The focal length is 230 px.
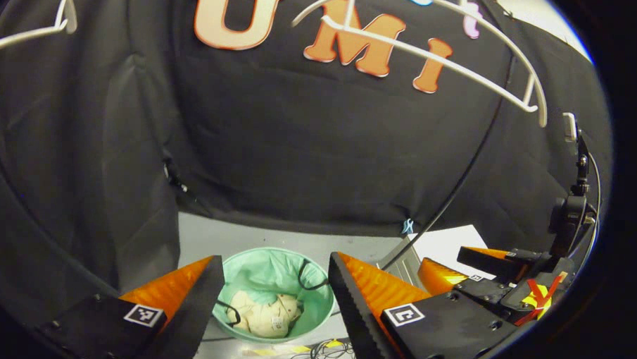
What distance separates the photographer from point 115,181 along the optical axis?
1.925 feet

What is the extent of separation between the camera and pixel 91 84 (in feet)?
1.18

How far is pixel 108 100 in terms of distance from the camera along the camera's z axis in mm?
461

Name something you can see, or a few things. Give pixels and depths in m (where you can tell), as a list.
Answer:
- pale green laundry hamper [255,271]: 0.781 m
- cream garment [265,314]: 0.751 m
- bare white hanger [423,39]

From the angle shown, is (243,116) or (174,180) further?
(174,180)

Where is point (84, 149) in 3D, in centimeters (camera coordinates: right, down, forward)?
(-73.1, -8.7, 41.6)

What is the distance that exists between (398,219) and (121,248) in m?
1.57

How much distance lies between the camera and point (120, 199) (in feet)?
2.04

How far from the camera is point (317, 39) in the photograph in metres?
0.64

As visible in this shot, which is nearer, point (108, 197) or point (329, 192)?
point (108, 197)

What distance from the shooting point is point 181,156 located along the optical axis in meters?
0.91

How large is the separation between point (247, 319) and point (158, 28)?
1.32 metres

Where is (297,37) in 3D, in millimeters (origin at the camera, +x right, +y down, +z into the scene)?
(-49, -559, 639)

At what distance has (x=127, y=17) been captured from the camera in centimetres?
35.7

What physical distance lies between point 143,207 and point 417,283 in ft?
3.86

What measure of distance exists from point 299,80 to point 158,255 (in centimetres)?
109.7

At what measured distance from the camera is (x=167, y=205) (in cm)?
96.5
